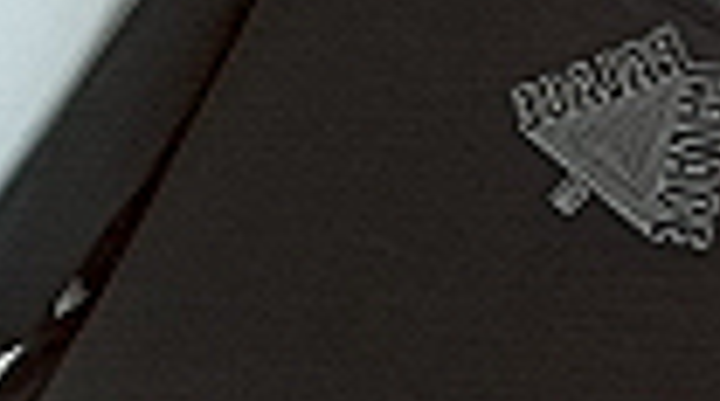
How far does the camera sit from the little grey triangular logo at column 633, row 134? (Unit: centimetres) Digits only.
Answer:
19.7
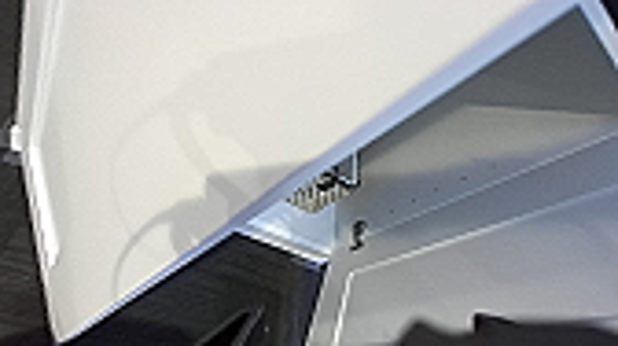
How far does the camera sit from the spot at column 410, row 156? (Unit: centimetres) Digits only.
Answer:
91.5
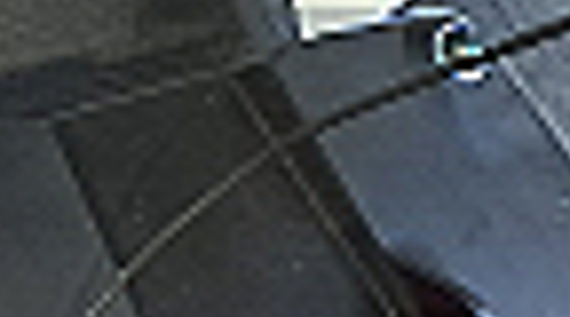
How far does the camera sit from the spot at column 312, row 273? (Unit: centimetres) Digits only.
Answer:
54.0
